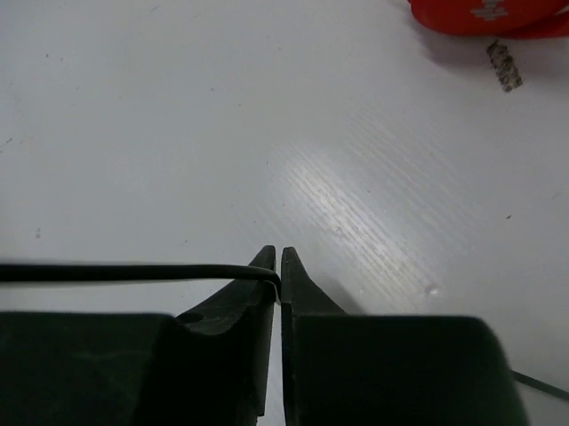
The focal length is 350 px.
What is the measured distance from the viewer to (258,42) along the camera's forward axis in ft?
0.805

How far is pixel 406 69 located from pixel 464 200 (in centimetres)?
8.3

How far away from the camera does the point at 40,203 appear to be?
0.925ft

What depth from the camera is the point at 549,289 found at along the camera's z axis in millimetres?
146

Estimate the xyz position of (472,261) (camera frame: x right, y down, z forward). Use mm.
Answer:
(83, 23, 159)

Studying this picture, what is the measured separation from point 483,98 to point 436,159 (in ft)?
0.132

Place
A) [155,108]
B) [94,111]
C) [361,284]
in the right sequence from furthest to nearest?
1. [94,111]
2. [155,108]
3. [361,284]

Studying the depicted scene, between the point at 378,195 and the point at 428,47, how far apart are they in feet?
0.303

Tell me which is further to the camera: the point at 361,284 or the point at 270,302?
the point at 361,284

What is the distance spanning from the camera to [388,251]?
0.570 feet

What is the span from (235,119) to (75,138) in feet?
0.505

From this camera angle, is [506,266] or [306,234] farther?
[306,234]

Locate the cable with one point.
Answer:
(133, 271)

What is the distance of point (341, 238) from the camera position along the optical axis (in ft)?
0.605

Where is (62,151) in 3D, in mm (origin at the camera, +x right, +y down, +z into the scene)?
(-193, -50, 290)

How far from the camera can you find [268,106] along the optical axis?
0.226 metres

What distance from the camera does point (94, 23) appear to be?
328mm

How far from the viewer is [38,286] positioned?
0.252 meters
